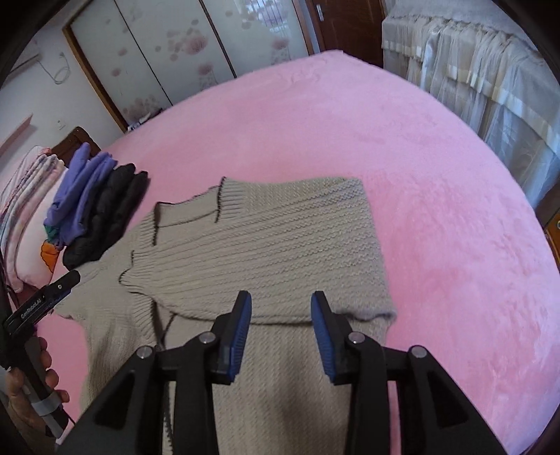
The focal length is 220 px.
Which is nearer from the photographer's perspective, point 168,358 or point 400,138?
point 168,358

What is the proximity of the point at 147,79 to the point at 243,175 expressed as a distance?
6.884 feet

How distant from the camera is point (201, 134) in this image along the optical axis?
56.9cm

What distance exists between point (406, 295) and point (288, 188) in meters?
0.210

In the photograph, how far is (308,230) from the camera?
0.831ft

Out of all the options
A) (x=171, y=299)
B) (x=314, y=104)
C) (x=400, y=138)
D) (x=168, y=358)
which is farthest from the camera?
(x=314, y=104)

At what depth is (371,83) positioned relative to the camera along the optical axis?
459 millimetres

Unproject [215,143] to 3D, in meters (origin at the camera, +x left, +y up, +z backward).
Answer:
(0.167, 0.249, -0.492)

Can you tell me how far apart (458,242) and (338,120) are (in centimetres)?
33.2

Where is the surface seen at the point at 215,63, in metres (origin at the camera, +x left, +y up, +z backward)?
(0.568, 1.556, -1.333)

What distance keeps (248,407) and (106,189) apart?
21.59 inches

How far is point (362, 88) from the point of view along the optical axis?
45.3cm

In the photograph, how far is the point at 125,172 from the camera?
431 mm

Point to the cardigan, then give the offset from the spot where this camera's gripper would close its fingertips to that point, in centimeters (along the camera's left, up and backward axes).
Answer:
[263, 245], offset (2.2, 3.1, -13.3)

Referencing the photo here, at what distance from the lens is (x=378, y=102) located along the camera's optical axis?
388 millimetres

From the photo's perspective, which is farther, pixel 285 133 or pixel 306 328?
pixel 285 133

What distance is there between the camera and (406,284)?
189 mm

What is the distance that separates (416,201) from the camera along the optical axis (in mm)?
233
